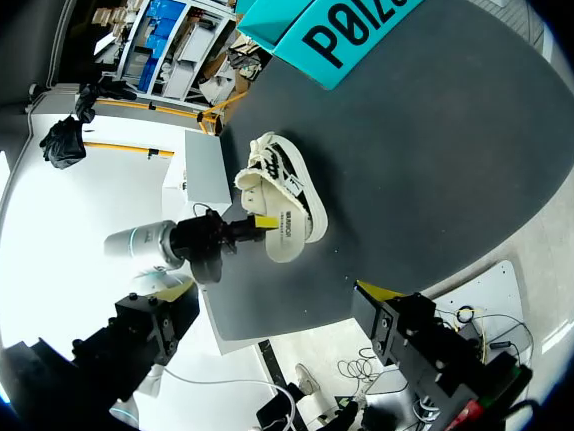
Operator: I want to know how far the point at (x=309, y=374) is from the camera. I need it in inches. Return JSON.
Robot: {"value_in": 50.8}
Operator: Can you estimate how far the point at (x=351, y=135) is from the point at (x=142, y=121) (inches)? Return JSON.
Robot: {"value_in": 88.9}
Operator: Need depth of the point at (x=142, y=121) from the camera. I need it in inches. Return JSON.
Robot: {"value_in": 65.5}
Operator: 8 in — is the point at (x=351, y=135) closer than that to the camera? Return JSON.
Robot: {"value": false}
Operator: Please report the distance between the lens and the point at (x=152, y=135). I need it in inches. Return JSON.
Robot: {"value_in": 72.1}
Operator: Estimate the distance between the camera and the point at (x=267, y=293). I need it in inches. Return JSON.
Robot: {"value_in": 19.2}
